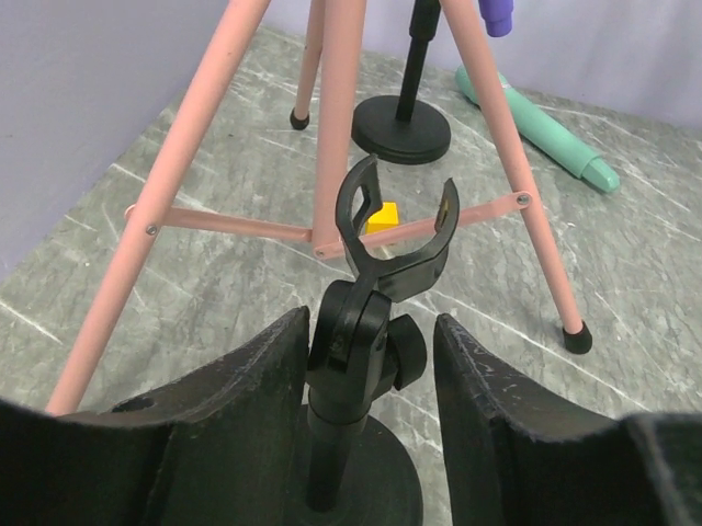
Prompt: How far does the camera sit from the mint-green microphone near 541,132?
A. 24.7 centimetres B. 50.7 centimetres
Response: B.

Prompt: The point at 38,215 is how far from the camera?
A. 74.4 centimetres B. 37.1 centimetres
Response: B.

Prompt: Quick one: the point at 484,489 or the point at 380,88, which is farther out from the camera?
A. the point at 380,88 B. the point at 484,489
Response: A.

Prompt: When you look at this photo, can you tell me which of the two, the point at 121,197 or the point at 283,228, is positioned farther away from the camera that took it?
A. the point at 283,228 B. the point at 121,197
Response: B.

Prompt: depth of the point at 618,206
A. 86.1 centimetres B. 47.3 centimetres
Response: B.

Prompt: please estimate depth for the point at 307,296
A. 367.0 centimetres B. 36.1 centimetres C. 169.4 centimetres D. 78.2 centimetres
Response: B.

